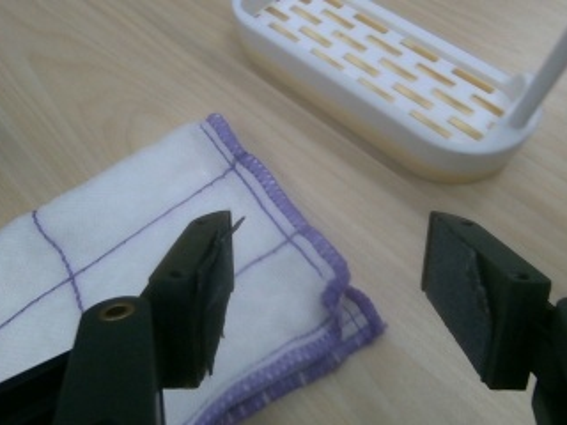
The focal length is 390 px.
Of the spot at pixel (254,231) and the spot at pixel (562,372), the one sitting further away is the spot at pixel (254,231).
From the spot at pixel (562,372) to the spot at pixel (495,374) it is 13 millimeters.
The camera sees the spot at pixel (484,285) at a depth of 74 millimeters.
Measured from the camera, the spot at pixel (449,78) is 186 millimeters away.
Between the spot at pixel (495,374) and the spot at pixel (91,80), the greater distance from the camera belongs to the spot at pixel (91,80).
